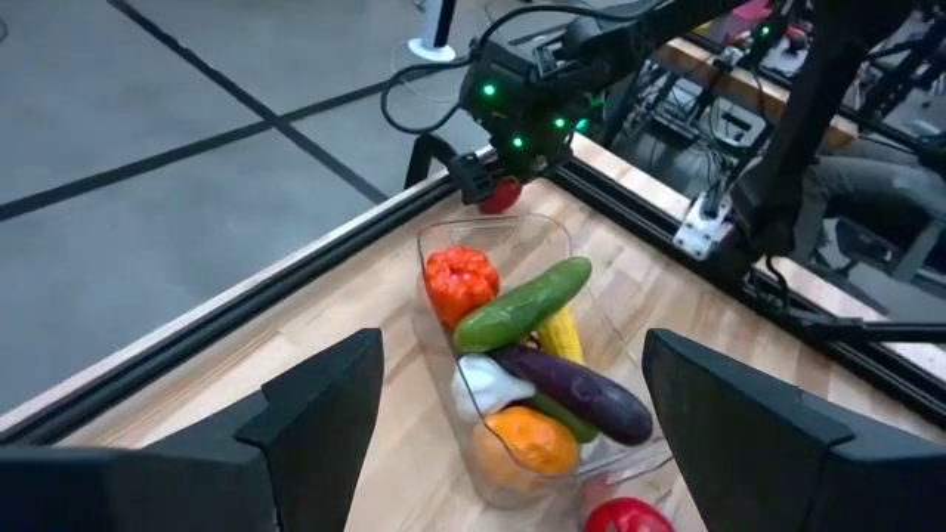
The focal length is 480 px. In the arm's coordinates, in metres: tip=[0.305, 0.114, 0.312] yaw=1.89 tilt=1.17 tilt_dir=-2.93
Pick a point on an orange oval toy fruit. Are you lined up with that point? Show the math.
Orange oval toy fruit: at (540, 442)
Going straight down, the gripper lands: below the picture
Offset right in the picture ≈ 0.106 m
Offset up in the picture ≈ 0.116 m
Picture right, in the arm's axes = (cos(yaw), sin(yaw)) = (cos(1.89), sin(1.89)) = (-0.314, 0.949)
Picture up, in the arm's axes = (-sin(yaw), cos(yaw)) = (-0.949, -0.314)
Move = offset right × picture right + offset up × picture up = 0.106 × (-0.314, 0.949) + 0.116 × (-0.949, -0.314) = (-0.143, 0.064) m
New position = tip + move = (0.305, 0.114) + (-0.143, 0.064) = (0.162, 0.178) m
Length of the move = √((-0.143)² + 0.064²) = 0.157 m
Lined up (within 0.02 m)? 0.157 ≥ 0.02, so no
